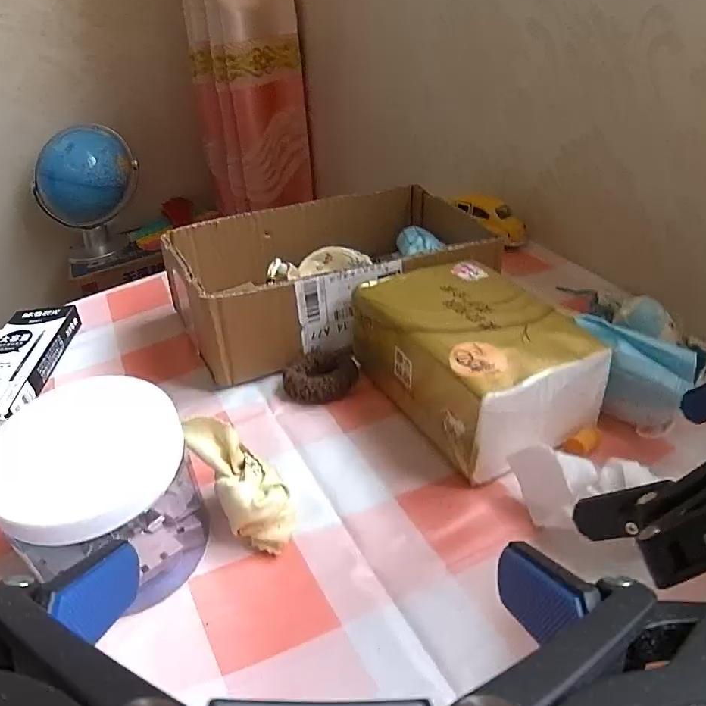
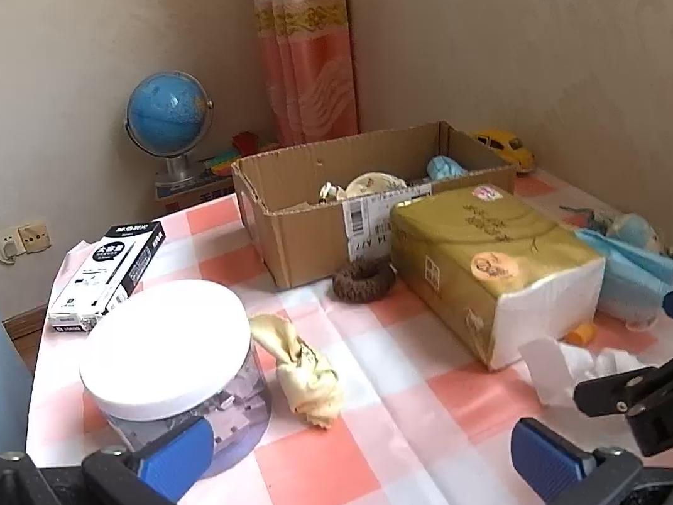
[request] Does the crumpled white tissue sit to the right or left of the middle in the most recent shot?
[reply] Right
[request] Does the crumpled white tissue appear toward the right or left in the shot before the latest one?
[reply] Right
